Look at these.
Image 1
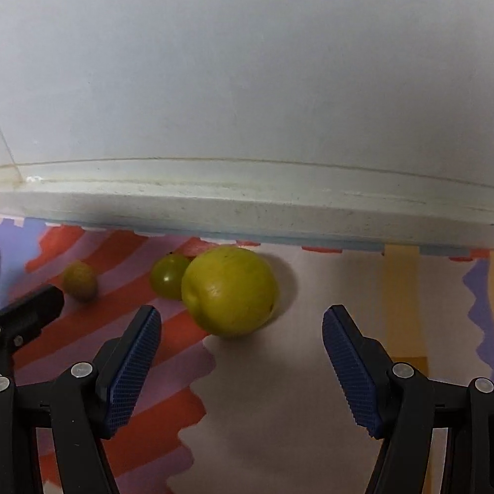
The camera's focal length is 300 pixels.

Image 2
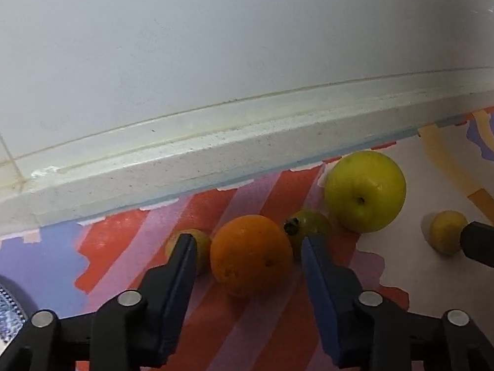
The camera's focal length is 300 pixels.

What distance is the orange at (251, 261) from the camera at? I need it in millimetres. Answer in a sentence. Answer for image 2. By my estimate, the orange at (251, 261) is 132 mm from the camera.
